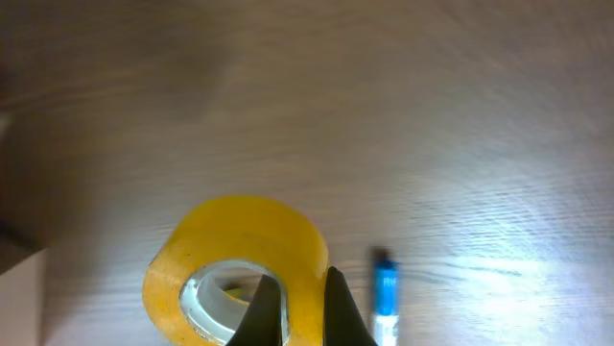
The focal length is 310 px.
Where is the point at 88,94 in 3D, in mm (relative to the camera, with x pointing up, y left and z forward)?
(51, 141, 202)

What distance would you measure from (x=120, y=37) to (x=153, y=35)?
0.022 m

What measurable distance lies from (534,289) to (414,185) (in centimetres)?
11.2

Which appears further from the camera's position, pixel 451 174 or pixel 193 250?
pixel 451 174

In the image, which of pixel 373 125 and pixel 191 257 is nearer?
pixel 191 257

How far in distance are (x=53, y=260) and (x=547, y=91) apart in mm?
373

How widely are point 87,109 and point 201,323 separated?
18.2 centimetres

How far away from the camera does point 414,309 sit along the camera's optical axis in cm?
22.5

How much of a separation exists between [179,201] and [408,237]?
15.9 cm

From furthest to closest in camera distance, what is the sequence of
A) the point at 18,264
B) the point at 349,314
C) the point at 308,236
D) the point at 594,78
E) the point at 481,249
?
the point at 18,264, the point at 481,249, the point at 594,78, the point at 308,236, the point at 349,314

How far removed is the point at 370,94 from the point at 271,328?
0.474 feet

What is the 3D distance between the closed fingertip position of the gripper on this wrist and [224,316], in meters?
0.028

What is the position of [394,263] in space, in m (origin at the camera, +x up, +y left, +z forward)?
(-0.063, -0.062, 0.213)

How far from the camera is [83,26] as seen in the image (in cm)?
18.7

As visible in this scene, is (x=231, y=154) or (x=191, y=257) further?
(x=231, y=154)

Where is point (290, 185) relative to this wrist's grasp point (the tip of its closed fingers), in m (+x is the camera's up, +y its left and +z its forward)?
(0.026, 0.009, 0.109)

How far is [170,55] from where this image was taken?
18.6 cm

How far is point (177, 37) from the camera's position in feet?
0.597

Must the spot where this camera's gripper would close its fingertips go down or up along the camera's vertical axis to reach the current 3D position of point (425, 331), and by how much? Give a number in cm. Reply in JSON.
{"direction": "down", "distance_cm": 8.4}

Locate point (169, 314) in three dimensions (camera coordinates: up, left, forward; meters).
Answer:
(-0.042, 0.040, 0.092)

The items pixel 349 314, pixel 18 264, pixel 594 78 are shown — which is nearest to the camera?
pixel 349 314

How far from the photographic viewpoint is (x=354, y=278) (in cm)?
22.2

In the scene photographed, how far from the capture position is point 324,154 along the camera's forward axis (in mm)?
194

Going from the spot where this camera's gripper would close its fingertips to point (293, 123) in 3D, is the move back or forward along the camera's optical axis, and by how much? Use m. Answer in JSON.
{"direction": "forward", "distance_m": 0.095}

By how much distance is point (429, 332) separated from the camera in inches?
9.06

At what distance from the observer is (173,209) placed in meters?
0.224

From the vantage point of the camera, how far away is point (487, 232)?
7.73 inches
